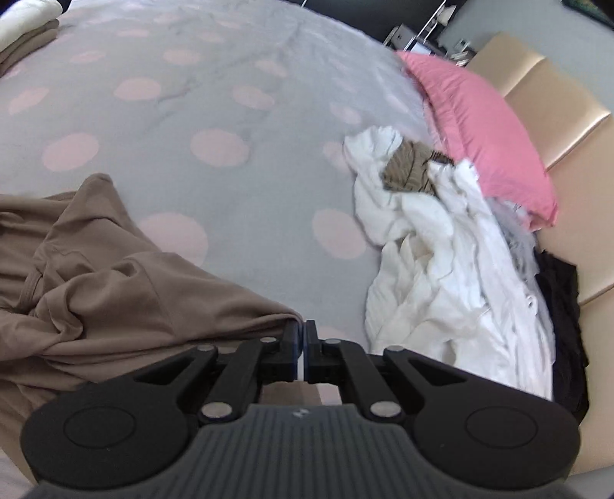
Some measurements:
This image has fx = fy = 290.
Q1. What depth would a depth sensor at the camera report for pixel (407, 358)?
a) 81 millimetres
b) 39 millimetres
A1. a

Q2. Given pixel (197, 292) and pixel (181, 89), return the one closer to the camera.
a) pixel (197, 292)
b) pixel (181, 89)
A2. a

Q3. Find the distance between pixel (314, 211) and the camera.
a) 663 millimetres
b) 165 millimetres
c) 331 millimetres
d) 82 millimetres
A3. c

